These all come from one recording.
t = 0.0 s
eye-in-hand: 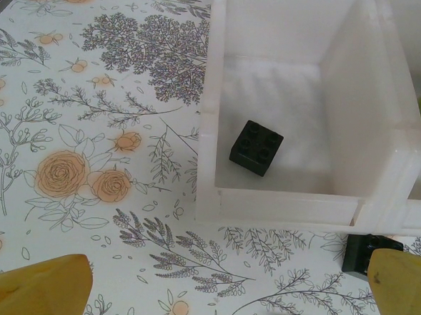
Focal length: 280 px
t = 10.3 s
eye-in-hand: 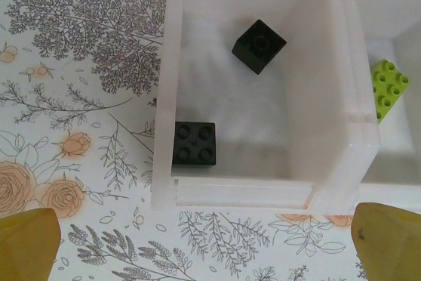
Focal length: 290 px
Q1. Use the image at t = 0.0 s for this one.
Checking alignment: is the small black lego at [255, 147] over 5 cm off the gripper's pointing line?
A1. No.

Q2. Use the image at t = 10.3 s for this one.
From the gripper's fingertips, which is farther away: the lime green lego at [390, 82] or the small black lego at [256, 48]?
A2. lime green lego

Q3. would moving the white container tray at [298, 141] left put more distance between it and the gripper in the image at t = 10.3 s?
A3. No.

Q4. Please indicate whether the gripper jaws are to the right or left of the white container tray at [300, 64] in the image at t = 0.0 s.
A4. left

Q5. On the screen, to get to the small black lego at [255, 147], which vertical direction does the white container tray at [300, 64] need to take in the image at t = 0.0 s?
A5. down

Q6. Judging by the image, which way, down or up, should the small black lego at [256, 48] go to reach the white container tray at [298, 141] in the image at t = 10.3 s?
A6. down

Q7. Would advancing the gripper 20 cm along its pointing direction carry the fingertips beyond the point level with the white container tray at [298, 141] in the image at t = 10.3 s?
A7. Yes.

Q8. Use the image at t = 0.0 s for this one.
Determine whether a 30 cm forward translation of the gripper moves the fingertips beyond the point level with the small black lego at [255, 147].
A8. Yes.

